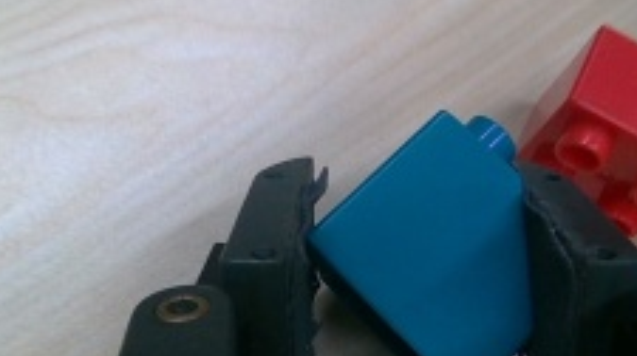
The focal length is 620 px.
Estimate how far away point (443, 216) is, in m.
0.089
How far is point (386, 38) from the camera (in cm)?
14.4
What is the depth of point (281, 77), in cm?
13.7
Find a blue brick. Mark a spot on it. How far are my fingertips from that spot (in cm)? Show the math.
Where the fingertips would meet: at (408, 222), depth ≈ 11.4 cm
Blue brick: at (428, 252), depth ≈ 8.8 cm
Ahead = object depth - fingertip depth = 8.8 - 11.4 = -2.6 cm
Right of the fingertips ≈ 0.1 cm
Down from the fingertips ≈ 0.3 cm
Total distance = √(ahead² + right² + down²) = √((-2.6)² + 0.1² + 0.3²) = 2.6 cm
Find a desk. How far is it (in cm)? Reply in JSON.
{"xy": [15, 55], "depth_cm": 13.2}
